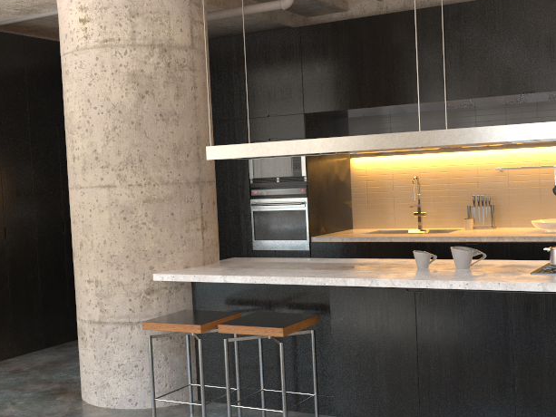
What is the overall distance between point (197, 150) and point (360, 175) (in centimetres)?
332

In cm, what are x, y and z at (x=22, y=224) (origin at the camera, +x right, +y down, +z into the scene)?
(-241, 15, 766)

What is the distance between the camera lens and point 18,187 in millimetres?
7634

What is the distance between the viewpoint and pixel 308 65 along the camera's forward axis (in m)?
7.85

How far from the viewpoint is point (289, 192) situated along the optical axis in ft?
26.4

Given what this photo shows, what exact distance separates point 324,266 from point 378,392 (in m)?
1.05

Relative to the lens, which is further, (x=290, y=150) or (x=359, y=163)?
(x=359, y=163)

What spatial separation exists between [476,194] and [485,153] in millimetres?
421

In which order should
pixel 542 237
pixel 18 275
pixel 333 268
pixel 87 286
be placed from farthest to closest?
pixel 18 275 > pixel 542 237 > pixel 87 286 > pixel 333 268

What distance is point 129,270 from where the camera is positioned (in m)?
5.57

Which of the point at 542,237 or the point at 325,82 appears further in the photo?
the point at 325,82

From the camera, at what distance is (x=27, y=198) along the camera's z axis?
25.3 ft

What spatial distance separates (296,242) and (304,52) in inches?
73.8

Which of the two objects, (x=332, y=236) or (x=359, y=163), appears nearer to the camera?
(x=332, y=236)

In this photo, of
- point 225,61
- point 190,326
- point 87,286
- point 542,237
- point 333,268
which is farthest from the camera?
point 225,61

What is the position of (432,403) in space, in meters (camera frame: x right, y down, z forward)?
(0.87, 1.10, 4.49)

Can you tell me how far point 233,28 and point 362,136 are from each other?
13.6ft

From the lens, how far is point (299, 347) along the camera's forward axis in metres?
5.29

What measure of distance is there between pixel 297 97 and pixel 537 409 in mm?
4469

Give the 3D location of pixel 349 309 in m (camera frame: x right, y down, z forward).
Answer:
(0.42, 0.60, 4.72)

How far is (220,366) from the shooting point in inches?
221

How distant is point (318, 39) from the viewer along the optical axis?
306 inches

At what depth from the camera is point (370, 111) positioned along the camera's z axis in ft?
26.5
